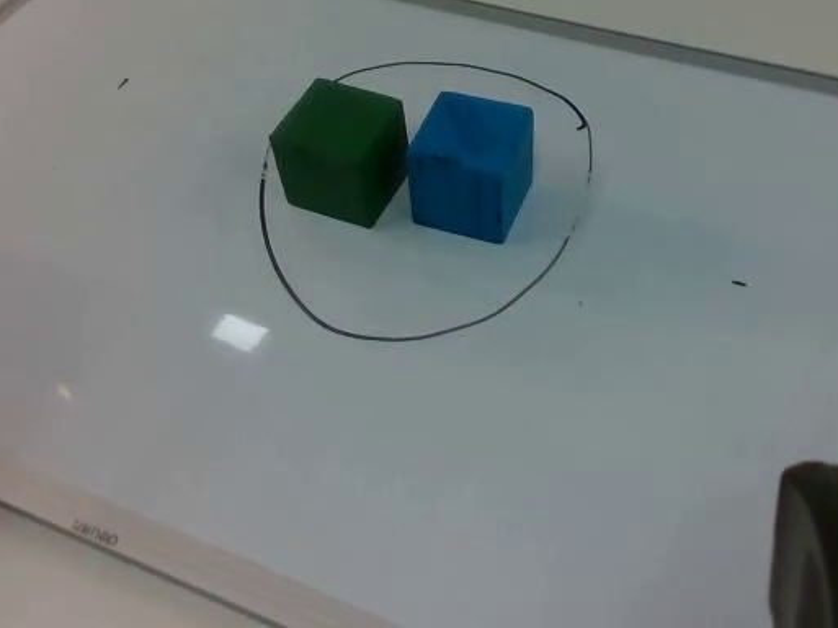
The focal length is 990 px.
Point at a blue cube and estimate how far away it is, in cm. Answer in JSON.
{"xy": [468, 162], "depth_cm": 46.8}
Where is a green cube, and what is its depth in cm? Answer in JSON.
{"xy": [342, 141], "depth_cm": 48.6}
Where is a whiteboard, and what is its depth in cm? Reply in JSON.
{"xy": [559, 463], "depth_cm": 42.5}
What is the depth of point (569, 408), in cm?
44.3
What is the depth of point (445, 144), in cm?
47.6
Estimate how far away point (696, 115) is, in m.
0.567
